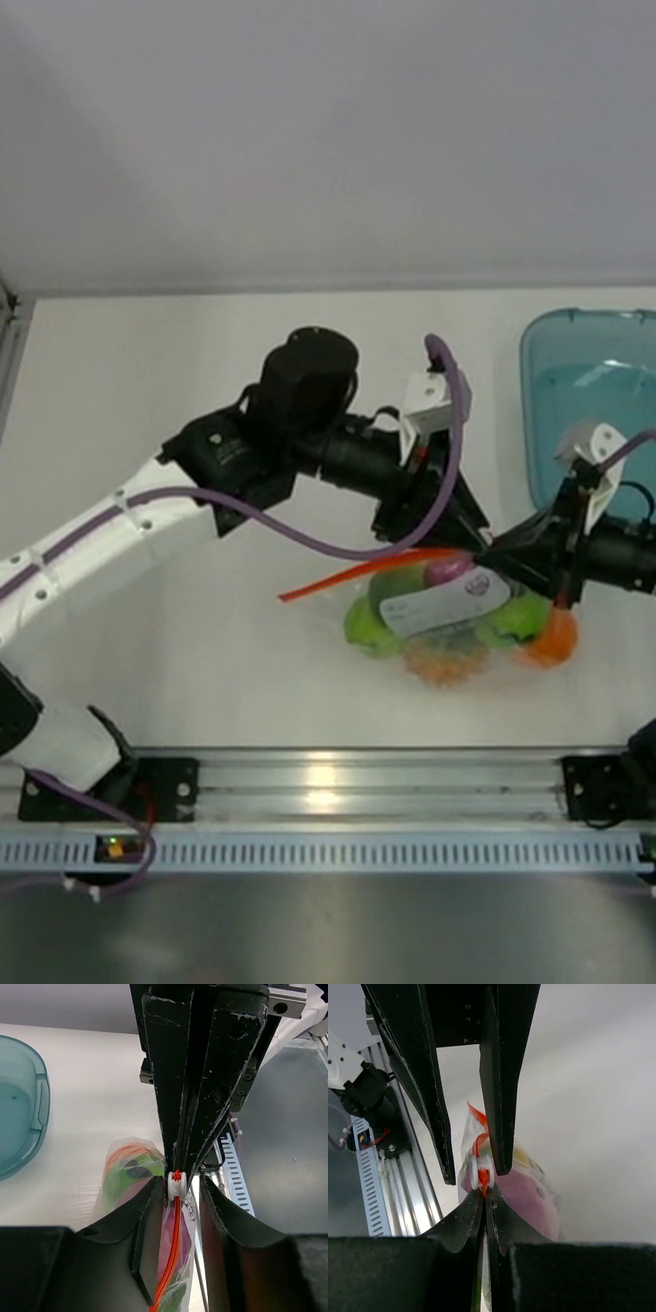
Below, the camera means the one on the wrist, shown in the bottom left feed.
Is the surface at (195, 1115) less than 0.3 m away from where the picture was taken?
Yep.

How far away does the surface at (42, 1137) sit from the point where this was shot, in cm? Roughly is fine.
39 cm.

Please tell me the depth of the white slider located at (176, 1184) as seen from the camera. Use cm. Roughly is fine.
16 cm.

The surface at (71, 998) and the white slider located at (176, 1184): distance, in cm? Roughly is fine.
57 cm.

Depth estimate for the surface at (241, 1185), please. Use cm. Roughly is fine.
51 cm.

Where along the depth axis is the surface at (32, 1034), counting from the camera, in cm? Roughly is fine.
56 cm.

